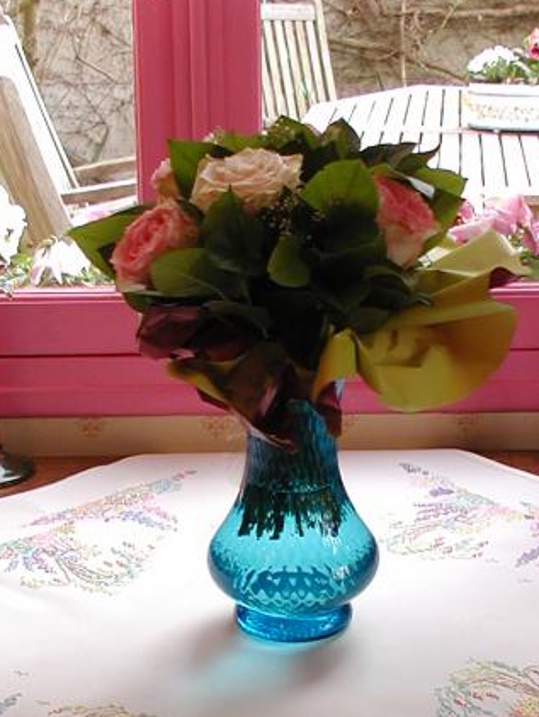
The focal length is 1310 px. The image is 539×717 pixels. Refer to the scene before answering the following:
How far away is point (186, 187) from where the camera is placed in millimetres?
1095

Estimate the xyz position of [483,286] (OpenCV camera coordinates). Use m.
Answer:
(0.17, -0.06, 1.06)

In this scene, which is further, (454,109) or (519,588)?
(454,109)

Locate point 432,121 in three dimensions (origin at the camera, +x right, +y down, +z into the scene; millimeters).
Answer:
(205, -296, 1681)

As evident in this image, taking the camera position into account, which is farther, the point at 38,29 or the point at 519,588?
the point at 38,29

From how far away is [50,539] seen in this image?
1358 mm

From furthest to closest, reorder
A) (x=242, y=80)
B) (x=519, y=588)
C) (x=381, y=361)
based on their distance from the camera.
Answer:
(x=242, y=80), (x=519, y=588), (x=381, y=361)

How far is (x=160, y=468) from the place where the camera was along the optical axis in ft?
5.15

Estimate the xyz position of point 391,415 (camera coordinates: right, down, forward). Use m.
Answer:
(0.16, 0.07, 1.67)

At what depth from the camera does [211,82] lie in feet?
5.26

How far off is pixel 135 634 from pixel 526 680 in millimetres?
343

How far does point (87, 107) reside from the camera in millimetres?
1682

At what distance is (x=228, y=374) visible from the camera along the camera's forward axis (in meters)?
1.03

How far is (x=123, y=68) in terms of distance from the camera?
1.66 m

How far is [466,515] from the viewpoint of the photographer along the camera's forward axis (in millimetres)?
1406

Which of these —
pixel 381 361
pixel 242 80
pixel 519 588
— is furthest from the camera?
pixel 242 80

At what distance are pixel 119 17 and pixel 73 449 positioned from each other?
54cm

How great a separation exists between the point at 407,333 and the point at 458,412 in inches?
25.3

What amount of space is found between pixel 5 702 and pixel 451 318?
47cm

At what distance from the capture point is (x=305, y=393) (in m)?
1.04

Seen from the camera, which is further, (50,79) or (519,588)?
(50,79)

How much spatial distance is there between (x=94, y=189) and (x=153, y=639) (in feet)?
2.45

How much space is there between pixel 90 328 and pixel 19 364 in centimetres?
10
